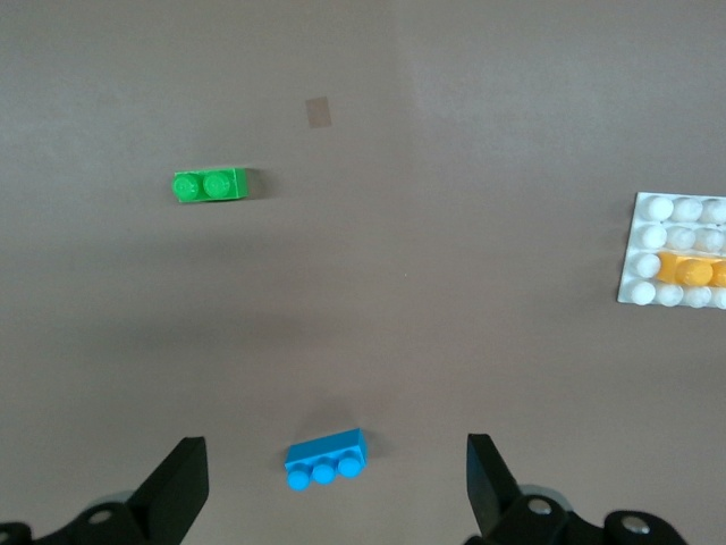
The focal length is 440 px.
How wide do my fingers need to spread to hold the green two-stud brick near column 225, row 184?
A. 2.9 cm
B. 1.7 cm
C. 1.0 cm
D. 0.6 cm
A.

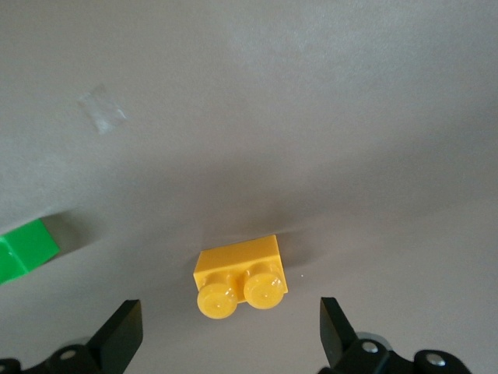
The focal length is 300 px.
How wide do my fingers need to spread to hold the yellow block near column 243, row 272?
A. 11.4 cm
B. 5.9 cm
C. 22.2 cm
B.

